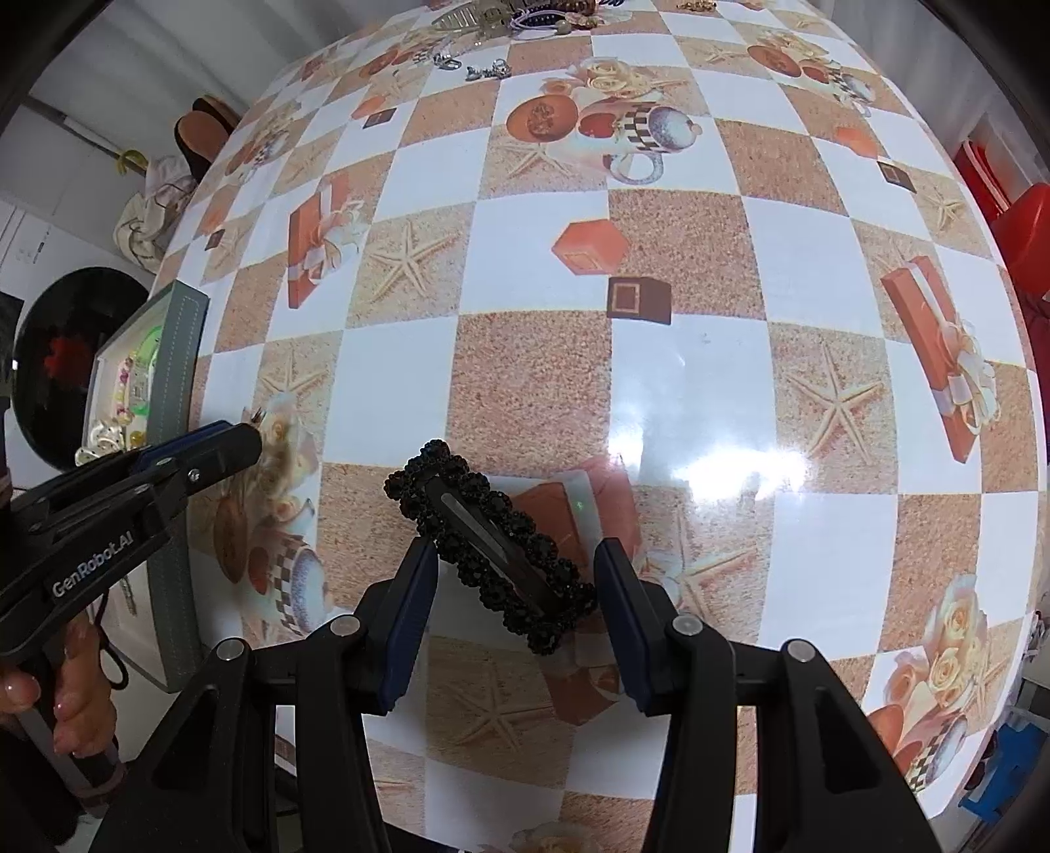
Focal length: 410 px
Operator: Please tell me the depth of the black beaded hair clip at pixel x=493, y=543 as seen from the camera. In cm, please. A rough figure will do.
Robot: 12
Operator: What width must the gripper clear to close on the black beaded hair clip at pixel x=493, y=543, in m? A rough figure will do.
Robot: 0.03
